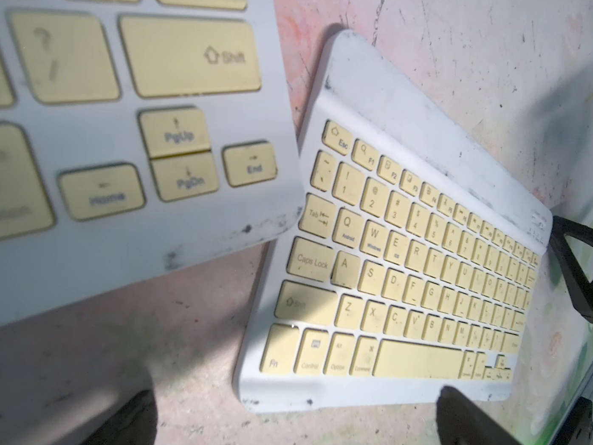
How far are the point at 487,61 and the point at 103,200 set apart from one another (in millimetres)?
206

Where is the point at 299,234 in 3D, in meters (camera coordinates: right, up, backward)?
(0.001, -0.005, -0.116)

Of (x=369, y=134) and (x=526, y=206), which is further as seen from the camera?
(x=526, y=206)

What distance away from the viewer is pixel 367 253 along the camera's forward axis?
0.135 meters

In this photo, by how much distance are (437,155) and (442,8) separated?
6.7cm

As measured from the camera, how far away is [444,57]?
14.9cm

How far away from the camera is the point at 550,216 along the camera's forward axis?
0.239m

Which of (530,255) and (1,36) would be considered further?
(530,255)

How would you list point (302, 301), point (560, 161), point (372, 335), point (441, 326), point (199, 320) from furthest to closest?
point (560, 161) > point (441, 326) > point (372, 335) > point (302, 301) > point (199, 320)

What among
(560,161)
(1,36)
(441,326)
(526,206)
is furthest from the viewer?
(560,161)

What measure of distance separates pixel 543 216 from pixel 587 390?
29.0 cm

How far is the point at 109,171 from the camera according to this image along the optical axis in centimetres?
6.5

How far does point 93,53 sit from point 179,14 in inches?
0.86

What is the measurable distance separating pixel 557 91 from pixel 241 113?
266 millimetres

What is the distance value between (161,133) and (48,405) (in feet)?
0.260

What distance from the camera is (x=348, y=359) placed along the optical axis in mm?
136

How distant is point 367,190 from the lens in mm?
131

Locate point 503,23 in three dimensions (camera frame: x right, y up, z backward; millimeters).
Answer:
(124, 112, -173)

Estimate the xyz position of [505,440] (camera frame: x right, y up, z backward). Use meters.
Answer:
(0.051, -0.050, -0.068)

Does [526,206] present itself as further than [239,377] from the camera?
Yes

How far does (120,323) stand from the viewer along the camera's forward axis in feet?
0.287

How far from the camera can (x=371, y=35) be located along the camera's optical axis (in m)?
0.123

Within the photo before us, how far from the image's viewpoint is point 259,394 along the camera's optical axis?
0.113m
